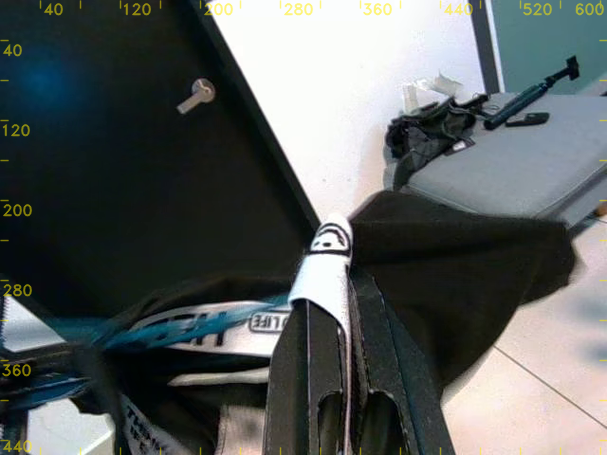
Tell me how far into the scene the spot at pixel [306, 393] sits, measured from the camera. 6.8 cm
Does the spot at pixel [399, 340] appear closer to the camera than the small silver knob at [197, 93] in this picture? yes
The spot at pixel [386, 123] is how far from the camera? 121.1 cm
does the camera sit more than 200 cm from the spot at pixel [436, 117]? no
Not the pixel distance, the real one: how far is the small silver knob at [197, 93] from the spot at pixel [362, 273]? 108.2 cm
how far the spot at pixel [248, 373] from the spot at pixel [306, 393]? 7.5 cm
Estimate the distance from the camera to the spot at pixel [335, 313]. 8.2 cm
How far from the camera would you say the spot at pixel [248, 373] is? 13.6 cm
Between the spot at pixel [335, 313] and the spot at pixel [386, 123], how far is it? 120.2 cm
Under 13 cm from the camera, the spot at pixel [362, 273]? yes
